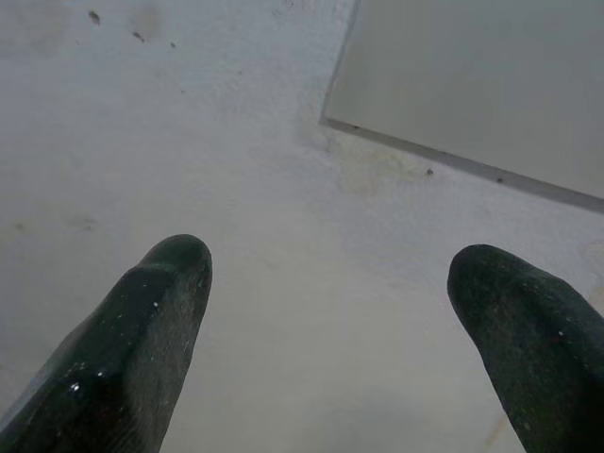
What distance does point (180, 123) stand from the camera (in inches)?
12.36

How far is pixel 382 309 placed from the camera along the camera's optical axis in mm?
371

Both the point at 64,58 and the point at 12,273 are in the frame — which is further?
the point at 12,273

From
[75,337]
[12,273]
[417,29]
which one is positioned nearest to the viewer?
[75,337]

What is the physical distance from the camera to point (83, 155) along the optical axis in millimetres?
341

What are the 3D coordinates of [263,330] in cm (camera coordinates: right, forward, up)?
(-4.6, 40.5, -11.0)

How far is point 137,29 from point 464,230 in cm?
29.8

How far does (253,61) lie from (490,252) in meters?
0.244

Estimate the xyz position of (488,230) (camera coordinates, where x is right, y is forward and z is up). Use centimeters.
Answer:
(14.8, 31.9, -0.5)

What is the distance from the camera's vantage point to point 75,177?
35.2 cm

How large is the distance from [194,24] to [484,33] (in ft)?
0.653

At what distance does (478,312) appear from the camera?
0.090 meters

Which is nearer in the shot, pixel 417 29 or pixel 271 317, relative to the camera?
pixel 417 29

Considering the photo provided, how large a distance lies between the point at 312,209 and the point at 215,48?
14.6cm

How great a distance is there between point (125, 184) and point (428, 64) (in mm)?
270

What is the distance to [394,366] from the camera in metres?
0.404

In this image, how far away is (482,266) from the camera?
0.292ft

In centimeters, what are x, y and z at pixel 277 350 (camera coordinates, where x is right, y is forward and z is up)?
(-3.2, 41.6, -13.4)

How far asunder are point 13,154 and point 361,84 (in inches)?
12.45

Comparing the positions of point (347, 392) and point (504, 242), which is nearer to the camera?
point (504, 242)

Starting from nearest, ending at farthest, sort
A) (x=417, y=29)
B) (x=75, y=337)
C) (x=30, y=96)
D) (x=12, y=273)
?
(x=75, y=337), (x=417, y=29), (x=30, y=96), (x=12, y=273)

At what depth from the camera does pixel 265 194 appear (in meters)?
0.333

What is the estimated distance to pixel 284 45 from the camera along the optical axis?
276 millimetres
